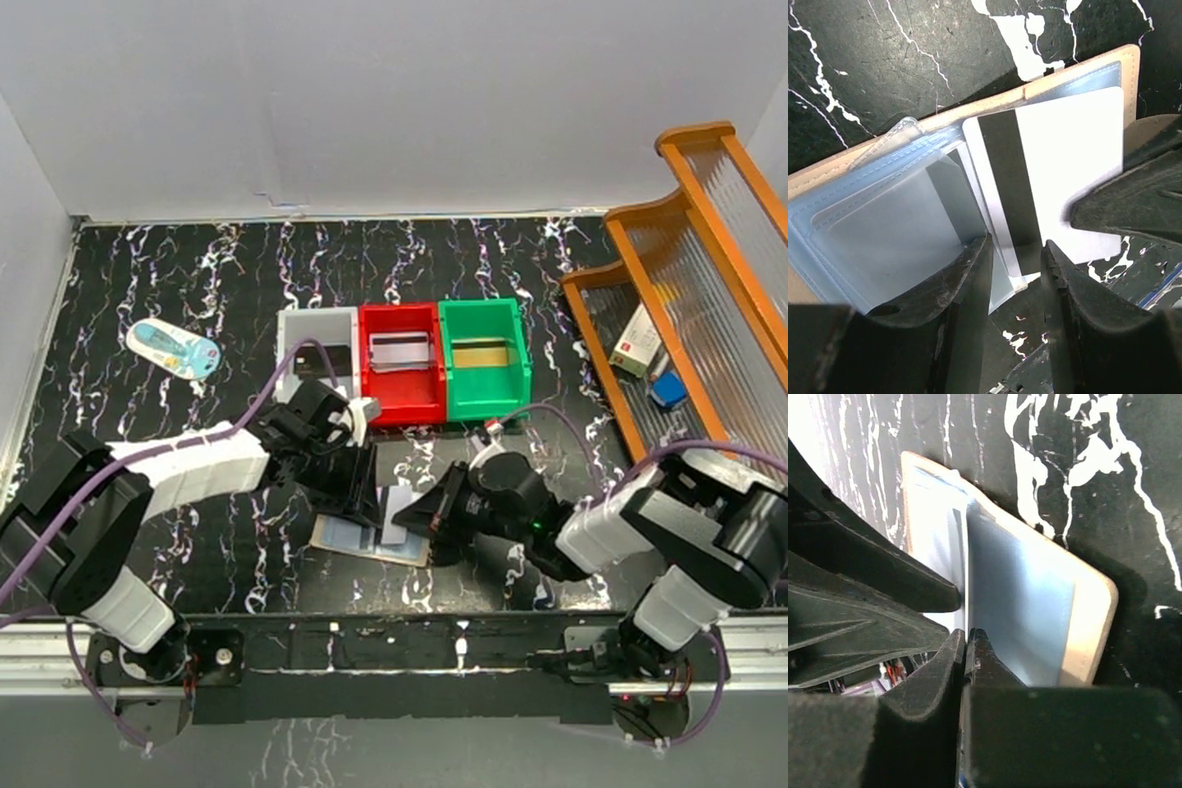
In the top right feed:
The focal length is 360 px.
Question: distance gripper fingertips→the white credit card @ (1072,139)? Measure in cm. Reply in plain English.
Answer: About 4.9 centimetres from the white credit card @ (1072,139).

